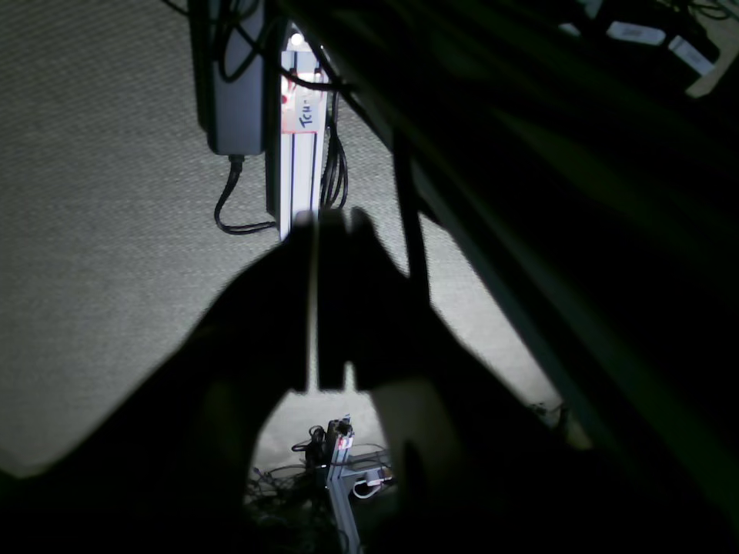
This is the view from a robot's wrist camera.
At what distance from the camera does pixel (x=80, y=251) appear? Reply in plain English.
Somewhere near 0.660 m.
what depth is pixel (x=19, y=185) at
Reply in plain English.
The depth is 0.569 m.
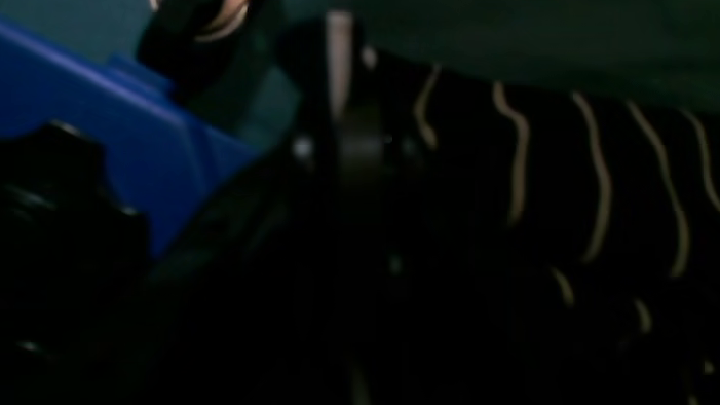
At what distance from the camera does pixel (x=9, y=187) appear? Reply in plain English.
Somewhere near 0.135 m.
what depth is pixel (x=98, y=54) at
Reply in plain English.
The depth is 0.191 m.
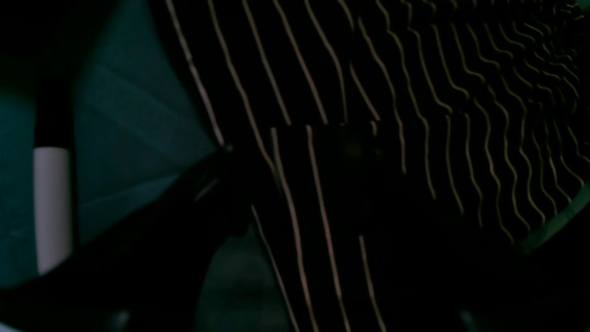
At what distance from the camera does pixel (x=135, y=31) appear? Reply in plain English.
Somewhere near 0.167 m.
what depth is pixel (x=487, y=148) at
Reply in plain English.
The depth is 0.260 m.
